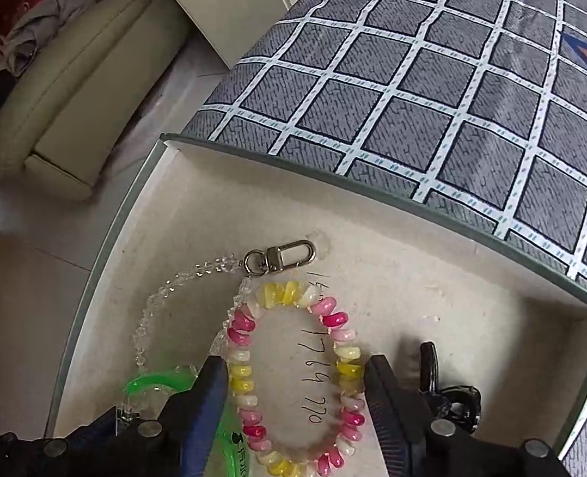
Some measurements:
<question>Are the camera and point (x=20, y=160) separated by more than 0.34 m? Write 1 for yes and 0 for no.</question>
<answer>1</answer>
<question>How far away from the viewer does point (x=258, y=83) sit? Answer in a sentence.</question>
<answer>It's about 0.191 m away.</answer>
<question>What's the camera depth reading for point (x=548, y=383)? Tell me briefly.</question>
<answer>Depth: 0.093 m.</answer>
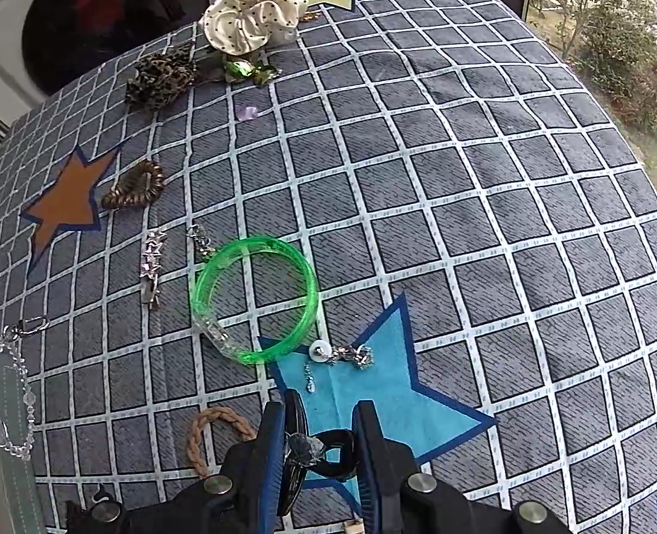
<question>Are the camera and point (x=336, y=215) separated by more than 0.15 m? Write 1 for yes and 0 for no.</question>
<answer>1</answer>
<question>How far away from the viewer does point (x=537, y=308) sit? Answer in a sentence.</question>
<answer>It's about 0.192 m away.</answer>
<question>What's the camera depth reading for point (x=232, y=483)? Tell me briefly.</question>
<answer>Depth: 0.068 m.</answer>
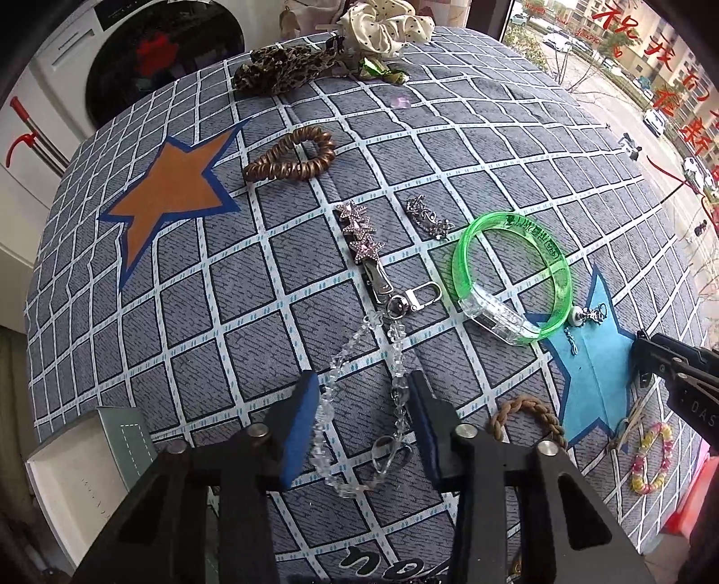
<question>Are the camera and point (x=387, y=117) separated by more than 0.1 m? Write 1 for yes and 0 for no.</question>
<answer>1</answer>
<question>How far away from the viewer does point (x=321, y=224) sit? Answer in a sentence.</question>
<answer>It's about 0.150 m away.</answer>
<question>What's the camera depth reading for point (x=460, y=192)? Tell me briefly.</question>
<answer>Depth: 0.159 m.</answer>
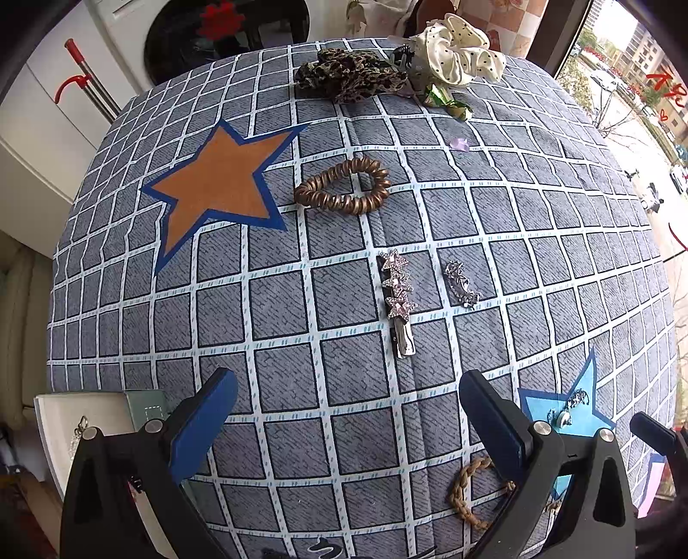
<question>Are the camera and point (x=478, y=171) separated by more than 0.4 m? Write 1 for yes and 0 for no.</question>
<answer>0</answer>
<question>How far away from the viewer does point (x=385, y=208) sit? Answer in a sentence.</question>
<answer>It's about 0.167 m away.</answer>
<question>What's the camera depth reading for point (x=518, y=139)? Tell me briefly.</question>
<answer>Depth: 0.189 m.</answer>
